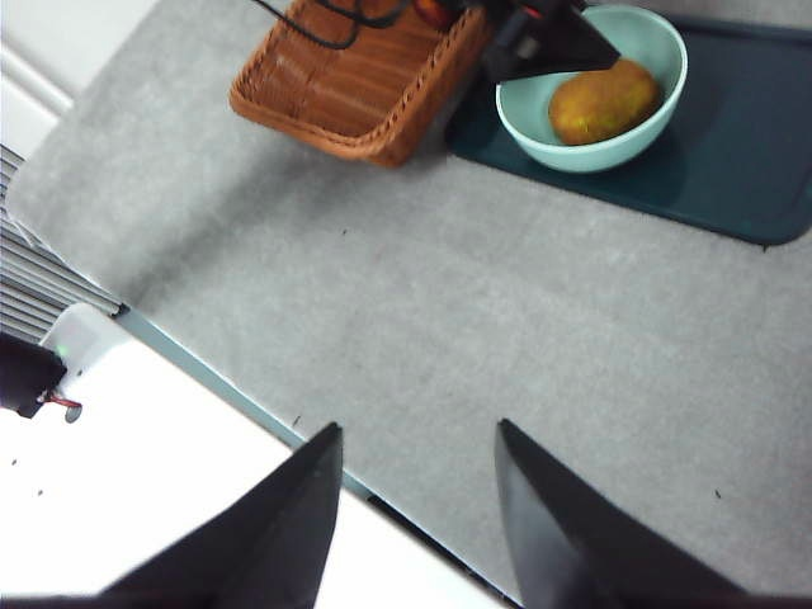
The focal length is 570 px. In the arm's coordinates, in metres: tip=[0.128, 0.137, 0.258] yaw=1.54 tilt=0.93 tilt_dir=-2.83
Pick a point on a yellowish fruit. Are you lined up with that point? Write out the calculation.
Yellowish fruit: pixel (603, 102)
Going straight down, the gripper lands at: (592, 545)
Offset right in the image ≈ 0.051 m
Offset up in the image ≈ 0.264 m
Image right, in the arm's axes = (cos(yaw), sin(yaw)) = (cos(1.54), sin(1.54)) = (0.031, 1.000)
Image up, in the arm's axes = (-sin(yaw), cos(yaw)) = (-1.000, 0.031)
Move = offset right × image right + offset up × image up = 0.051 × (0.031, 1.000) + 0.264 × (-1.000, 0.031) = (-0.262, 0.059) m
Target = tip + move = (0.128, 0.137) + (-0.262, 0.059) = (-0.134, 0.196) m
Length of the move = √((-0.262)² + 0.059²) = 0.269 m
Lined up (within 0.02 m)? 0.269 ≥ 0.02, so no
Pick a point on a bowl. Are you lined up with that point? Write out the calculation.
Bowl: pixel (577, 150)
Going straight down, the gripper lands at: (592, 545)
Offset right in the image ≈ 0.031 m (measured in the arm's xy plane; from this camera angle, the point appears left of the landing spot)
Offset up in the image ≈ 0.224 m
Image right, in the arm's axes = (cos(yaw), sin(yaw)) = (cos(1.54), sin(1.54)) = (0.031, 1.000)
Image up, in the arm's axes = (-sin(yaw), cos(yaw)) = (-1.000, 0.031)
Move = offset right × image right + offset up × image up = 0.031 × (0.031, 1.000) + 0.224 × (-1.000, 0.031) = (-0.223, 0.038) m
Target = tip + move = (0.128, 0.137) + (-0.223, 0.038) = (-0.095, 0.175) m
Length of the move = √((-0.223)² + 0.038²) = 0.226 m
Lined up (within 0.02 m)? 0.226 ≥ 0.02, so no
